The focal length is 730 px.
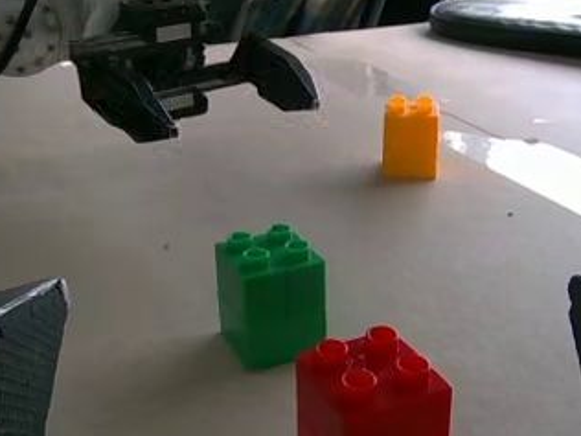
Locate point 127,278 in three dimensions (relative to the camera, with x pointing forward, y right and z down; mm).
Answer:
(322, -73, 27)

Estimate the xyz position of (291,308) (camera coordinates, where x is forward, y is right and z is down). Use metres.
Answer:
(0.254, 0.000, 0.032)

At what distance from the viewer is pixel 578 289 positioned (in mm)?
99

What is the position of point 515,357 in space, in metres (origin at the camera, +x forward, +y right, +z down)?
(0.256, 0.078, 0.049)

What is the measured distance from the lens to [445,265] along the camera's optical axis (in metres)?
0.321

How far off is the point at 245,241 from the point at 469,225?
5.67 inches

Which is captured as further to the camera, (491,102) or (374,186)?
(491,102)

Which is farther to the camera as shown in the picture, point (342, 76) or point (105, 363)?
point (342, 76)

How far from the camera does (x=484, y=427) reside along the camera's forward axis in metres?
0.224

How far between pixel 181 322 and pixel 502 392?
0.406ft

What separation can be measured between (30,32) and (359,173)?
0.678 feet

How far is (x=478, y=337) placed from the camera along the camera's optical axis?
0.885ft

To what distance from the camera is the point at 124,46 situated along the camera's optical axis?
0.351 metres

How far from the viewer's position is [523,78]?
2.107ft

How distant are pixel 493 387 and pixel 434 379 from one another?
2.48 inches

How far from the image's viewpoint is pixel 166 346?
27.3 cm

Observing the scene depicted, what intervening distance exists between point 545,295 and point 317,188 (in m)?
0.156

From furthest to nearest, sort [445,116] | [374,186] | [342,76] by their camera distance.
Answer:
[342,76] > [445,116] > [374,186]

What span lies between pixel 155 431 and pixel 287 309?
2.38 inches

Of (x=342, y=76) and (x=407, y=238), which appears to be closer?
(x=407, y=238)

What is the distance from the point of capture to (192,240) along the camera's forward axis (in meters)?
0.357

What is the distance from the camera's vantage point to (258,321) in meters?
0.251

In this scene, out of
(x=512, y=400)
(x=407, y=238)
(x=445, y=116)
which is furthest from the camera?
(x=445, y=116)
